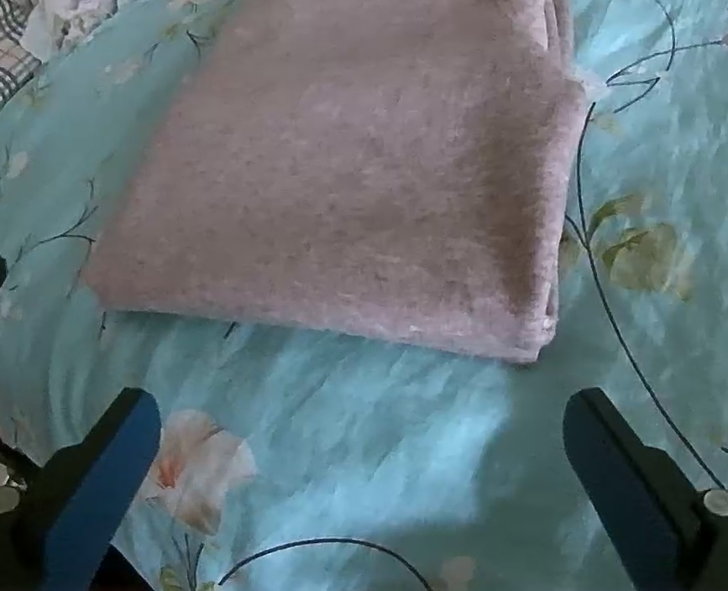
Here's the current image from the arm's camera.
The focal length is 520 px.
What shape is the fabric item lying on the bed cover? It's folded into a flat, roughly four-sided shape.
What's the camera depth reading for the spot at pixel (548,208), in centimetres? 16.6 cm
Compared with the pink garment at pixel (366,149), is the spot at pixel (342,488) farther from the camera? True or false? False
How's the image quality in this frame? Somewhat soft, with dim, uneven lighting
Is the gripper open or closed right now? Open, jaws wide apart
